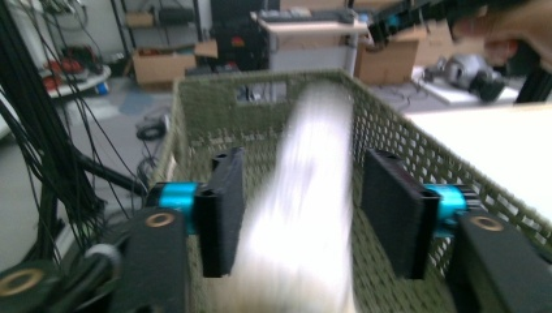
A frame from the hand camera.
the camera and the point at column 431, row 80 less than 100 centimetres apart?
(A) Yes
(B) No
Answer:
B
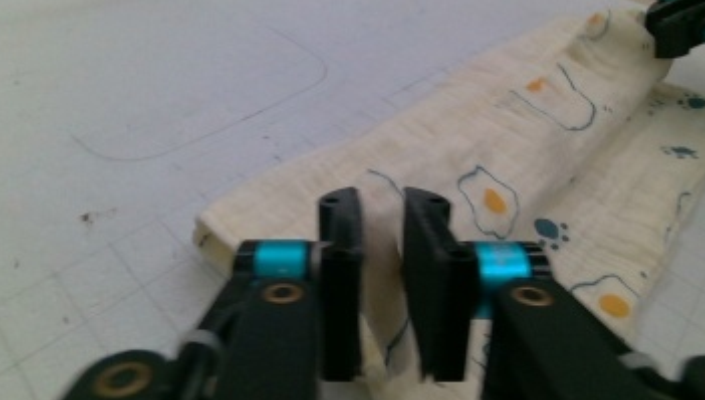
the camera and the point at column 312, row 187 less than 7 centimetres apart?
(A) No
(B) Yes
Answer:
A
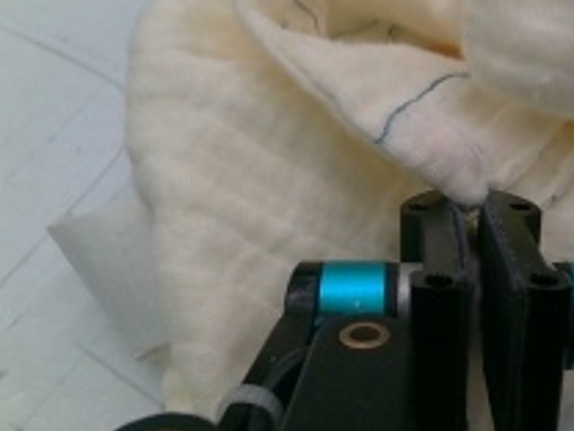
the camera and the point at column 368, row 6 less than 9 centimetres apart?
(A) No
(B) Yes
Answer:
A
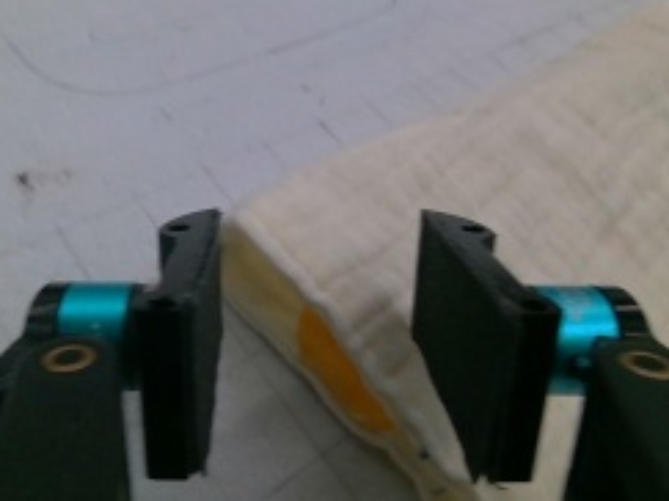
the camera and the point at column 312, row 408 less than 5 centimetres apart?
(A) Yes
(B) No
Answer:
B
